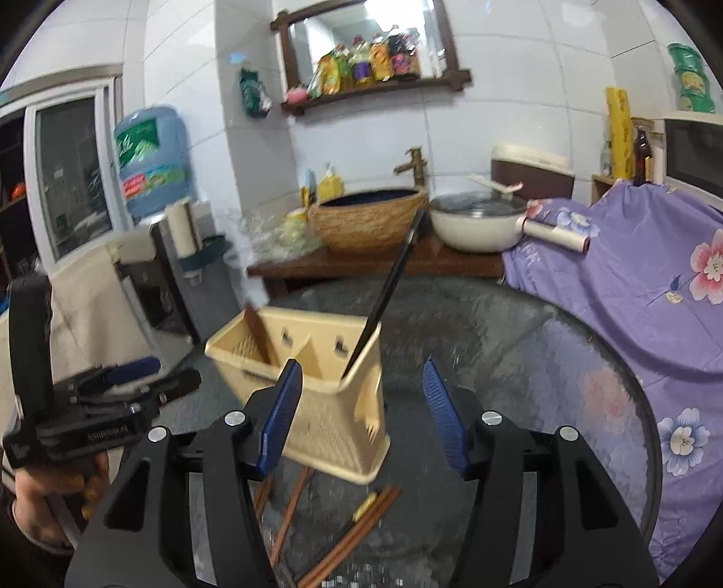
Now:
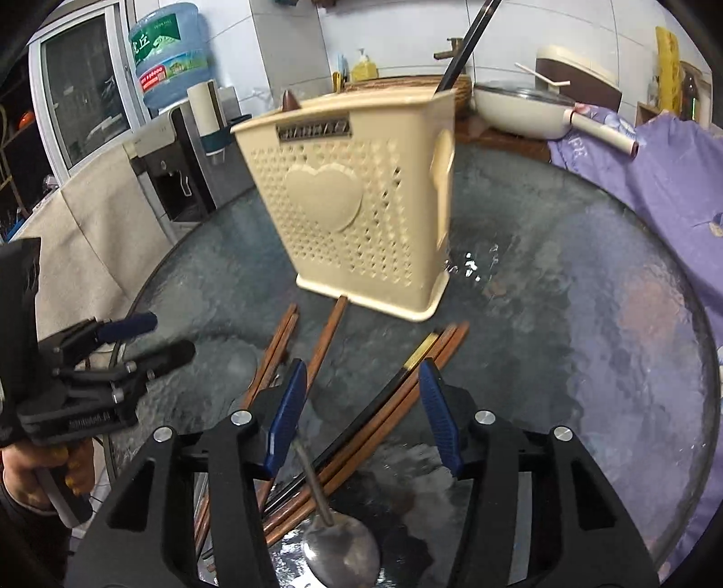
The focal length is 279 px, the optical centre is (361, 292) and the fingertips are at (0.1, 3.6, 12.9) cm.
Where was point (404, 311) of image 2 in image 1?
[352, 476]
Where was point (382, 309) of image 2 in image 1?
[335, 474]
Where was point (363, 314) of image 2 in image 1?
[322, 478]
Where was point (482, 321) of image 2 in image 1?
[418, 476]
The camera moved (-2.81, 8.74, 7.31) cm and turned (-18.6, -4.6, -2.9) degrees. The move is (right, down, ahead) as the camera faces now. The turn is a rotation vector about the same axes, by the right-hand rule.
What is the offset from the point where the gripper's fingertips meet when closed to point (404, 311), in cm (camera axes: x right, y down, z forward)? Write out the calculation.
Match in image 1: (352, 476)
Lens distortion: too large to triangulate
Depth ~ 21.2 cm
Right of the camera = (x - centre x) * depth / focal length = (404 - 361) * 21.2 / 279 = 3.3 cm
Down from the camera = (y - centre y) * depth / focal length = (311 - 292) * 21.2 / 279 = 1.4 cm
Offset = (right, down, depth) - fingertips = (3.3, 1.4, 21.2) - (0.1, 3.6, 12.9) = (3.2, -2.2, 8.3) cm
Would the fingertips close on that exact spot? no
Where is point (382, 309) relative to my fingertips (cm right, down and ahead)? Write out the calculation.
Match in image 1: (335, 474)
Lens distortion: too large to triangulate
Depth ~ 22.0 cm
Right of the camera = (x - centre x) * depth / focal length = (382 - 361) * 22.0 / 279 = 1.7 cm
Down from the camera = (y - centre y) * depth / focal length = (309 - 292) * 22.0 / 279 = 1.3 cm
Offset = (right, down, depth) - fingertips = (1.7, 1.3, 22.0) - (0.1, 3.6, 12.9) = (1.6, -2.3, 9.1) cm
Would the fingertips close on that exact spot? no
